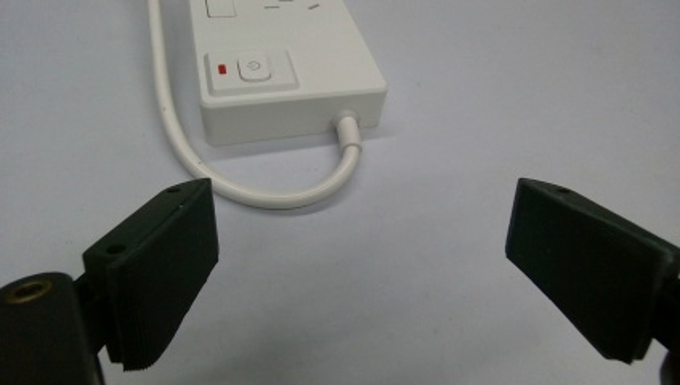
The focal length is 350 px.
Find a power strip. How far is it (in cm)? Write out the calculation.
Pixel: (289, 72)
Opposite edges: (197, 73), (371, 55)
Size in pixels = √((371 − 197)² + (73 − 55)²) = 175 px
Actual size ≈ 8.3 cm
Depth = focal length × actual size / size in pixels = 350 × 8.3 / 175 = 16.6 cm
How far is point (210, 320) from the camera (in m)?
0.121
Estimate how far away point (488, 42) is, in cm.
24.3
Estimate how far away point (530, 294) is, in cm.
14.3
